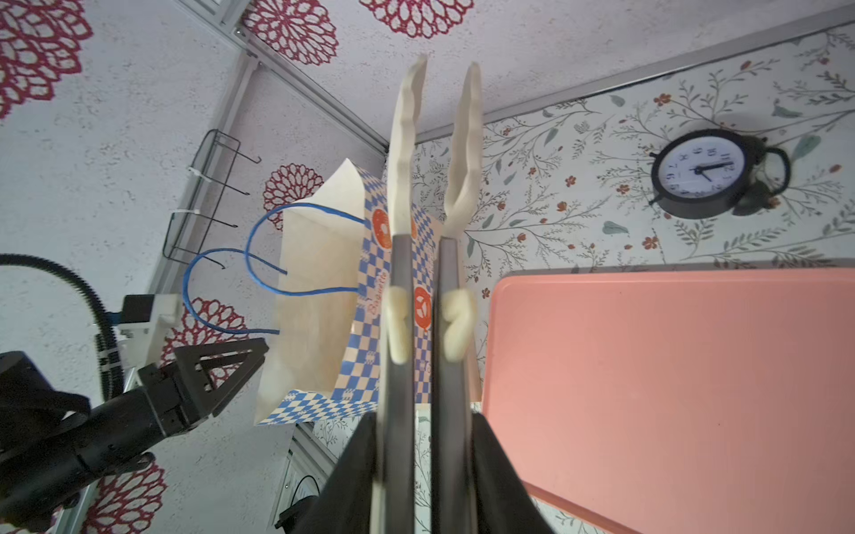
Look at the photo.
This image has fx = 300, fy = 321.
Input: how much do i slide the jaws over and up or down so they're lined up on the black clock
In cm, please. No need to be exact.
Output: 32 cm to the right; 1 cm up
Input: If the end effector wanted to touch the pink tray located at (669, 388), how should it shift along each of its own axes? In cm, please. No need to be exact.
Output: 27 cm to the right; 18 cm down; 17 cm forward
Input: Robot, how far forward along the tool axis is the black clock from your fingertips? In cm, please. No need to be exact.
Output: 27 cm
